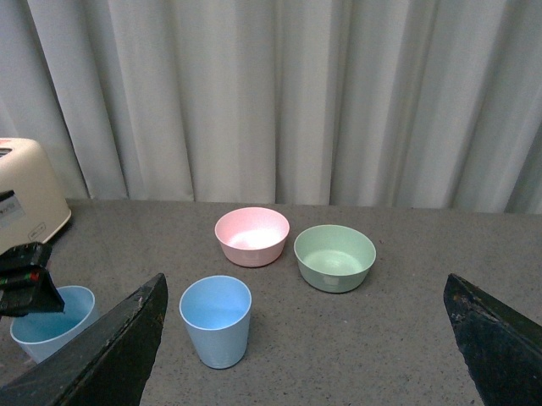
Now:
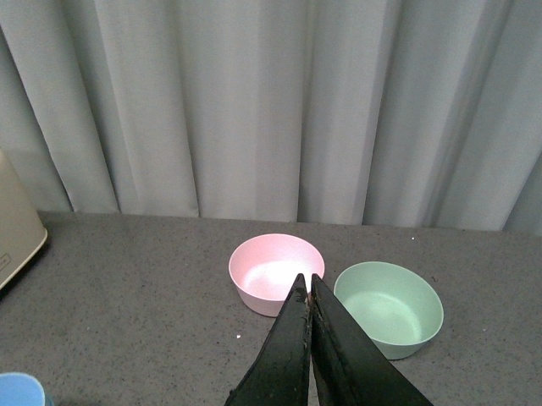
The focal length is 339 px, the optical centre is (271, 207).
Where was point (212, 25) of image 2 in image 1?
[202, 46]
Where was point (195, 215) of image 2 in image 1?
[190, 199]
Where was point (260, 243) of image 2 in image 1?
[240, 214]
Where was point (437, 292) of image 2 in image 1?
[381, 250]
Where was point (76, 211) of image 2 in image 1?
[92, 198]
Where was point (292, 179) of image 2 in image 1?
[269, 167]
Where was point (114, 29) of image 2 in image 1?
[128, 50]
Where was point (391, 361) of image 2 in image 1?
[337, 294]
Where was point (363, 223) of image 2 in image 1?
[330, 204]
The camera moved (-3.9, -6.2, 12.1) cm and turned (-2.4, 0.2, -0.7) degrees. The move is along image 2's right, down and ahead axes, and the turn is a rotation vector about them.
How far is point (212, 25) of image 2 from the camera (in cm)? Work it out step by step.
In image 1: (202, 46)
Lens distortion: small
Without the rotation = (202, 46) rotated by (2.4, -0.2, 0.7) degrees = (201, 27)
Parallax in x = 201 - 212 = -11 px
Pixels from centre = 201 - 271 = -70 px
Depth = (focal length * move right - pixels from centre * move ahead) / parallax = (339 * (-3.9) - (-70) * 12.1) / (-11) = (-1322.1 - (-847)) / (-11) = -475.1 / (-11) = 43.2 cm
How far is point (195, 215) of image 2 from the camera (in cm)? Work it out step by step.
In image 1: (190, 199)
Lens distortion: small
Without the rotation = (190, 199) rotated by (2.4, -0.2, 0.7) degrees = (189, 184)
Parallax in y = 184 - 215 = -31 px
Pixels from centre = 184 - 207 = -23 px
Depth = (focal length * move down - pixels from centre * move ahead) / parallax = (339 * (-6.2) - (-23) * 12.1) / (-31) = (-2101.8 - (-278.3)) / (-31) = -1823.5 / (-31) = 58.8 cm
